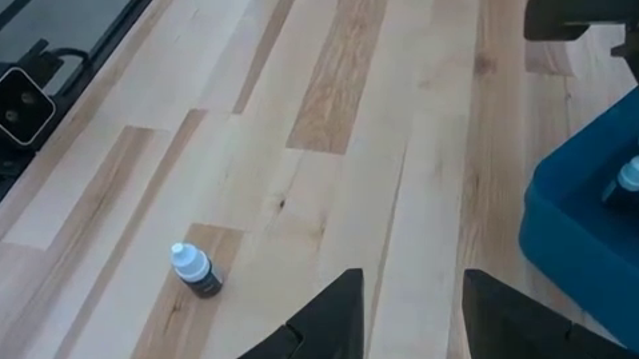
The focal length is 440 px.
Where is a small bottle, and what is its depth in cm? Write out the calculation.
Pixel: (198, 274)
Endpoints: (183, 281), (207, 258)
Apparent span = sqrt((207 - 183)**2 + (281 - 258)**2) = 33 px
Actual span ~ 1.8 cm
Distance from the camera = focal length * actual span / apparent span = 440 * 1.8 / 33 = 24.0 cm
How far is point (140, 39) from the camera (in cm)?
39.7
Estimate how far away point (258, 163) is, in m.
0.320
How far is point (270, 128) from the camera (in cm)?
33.7
